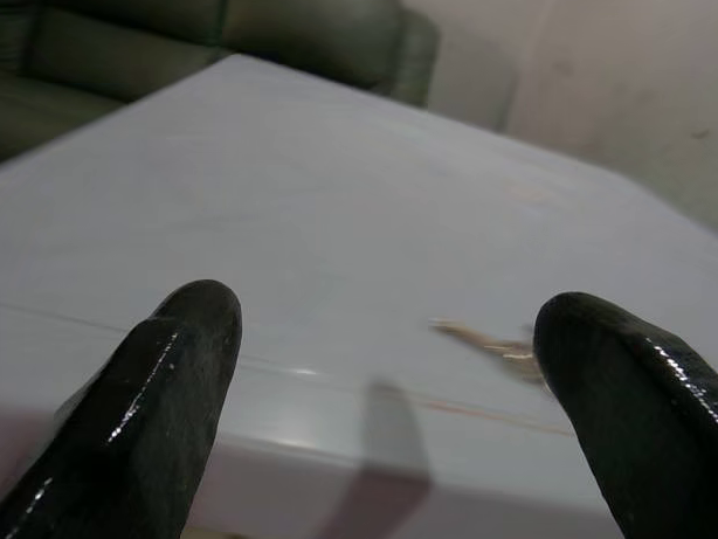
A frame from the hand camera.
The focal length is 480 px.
Comparing how far point column 117, row 243 and point column 211, row 197 are from the camera, the farther is point column 211, row 197.
Point column 81, row 135 lies at roughly 0.283m from the camera.
When point column 288, row 498 and point column 194, row 326 are compared by camera distance, the farther is point column 288, row 498.
Of point column 191, row 178 and point column 695, row 143, the one nearer the lens is point column 191, row 178.
The direct distance between point column 288, row 498 and point column 191, row 178 works out to 0.205m.
